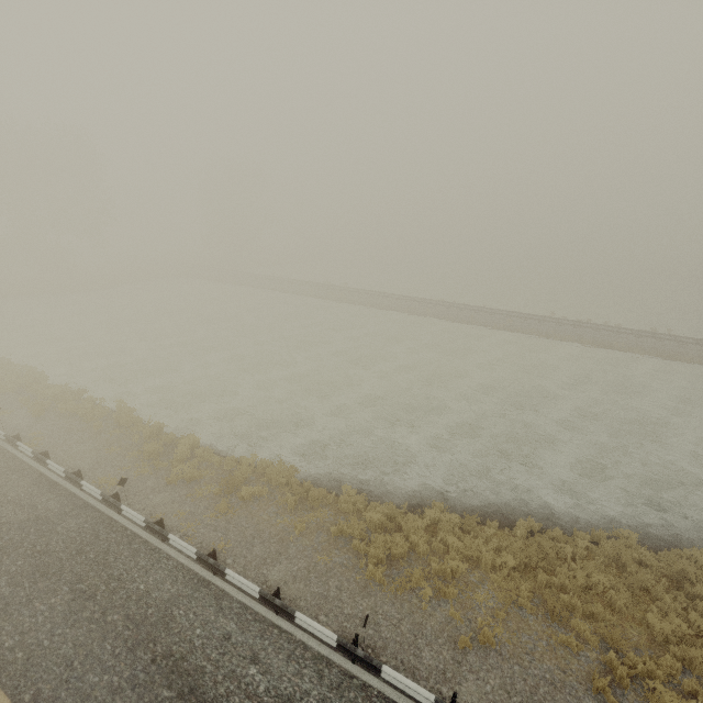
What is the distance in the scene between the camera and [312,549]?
10.0 m

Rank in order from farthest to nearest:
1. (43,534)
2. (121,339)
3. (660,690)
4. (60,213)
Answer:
(60,213), (121,339), (43,534), (660,690)

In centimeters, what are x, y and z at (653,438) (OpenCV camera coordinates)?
(1438, 417, 1677)

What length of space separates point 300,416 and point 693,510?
1575 centimetres

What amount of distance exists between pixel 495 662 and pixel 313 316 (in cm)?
3028

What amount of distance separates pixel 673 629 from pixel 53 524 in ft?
54.1

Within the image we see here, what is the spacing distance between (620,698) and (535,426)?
11.4 m

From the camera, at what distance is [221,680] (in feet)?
22.9

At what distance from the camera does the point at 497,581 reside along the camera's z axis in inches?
368

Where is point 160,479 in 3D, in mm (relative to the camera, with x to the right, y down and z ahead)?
(-6722, 4514, 12398)

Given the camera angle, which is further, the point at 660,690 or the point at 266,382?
the point at 266,382

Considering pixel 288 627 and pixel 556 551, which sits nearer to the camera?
pixel 288 627

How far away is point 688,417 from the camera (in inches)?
739

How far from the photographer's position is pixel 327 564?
965 centimetres

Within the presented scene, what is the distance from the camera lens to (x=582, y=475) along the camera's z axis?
1415cm

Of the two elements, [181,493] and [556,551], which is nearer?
[556,551]

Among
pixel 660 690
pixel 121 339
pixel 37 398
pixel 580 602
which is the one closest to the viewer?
pixel 660 690

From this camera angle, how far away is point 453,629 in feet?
27.0

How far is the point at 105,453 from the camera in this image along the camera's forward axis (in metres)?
13.5

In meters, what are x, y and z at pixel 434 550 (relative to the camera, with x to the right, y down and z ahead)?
(2.42, 5.82, 10.27)

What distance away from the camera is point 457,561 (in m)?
9.27

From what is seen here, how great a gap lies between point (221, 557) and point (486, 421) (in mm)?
13331
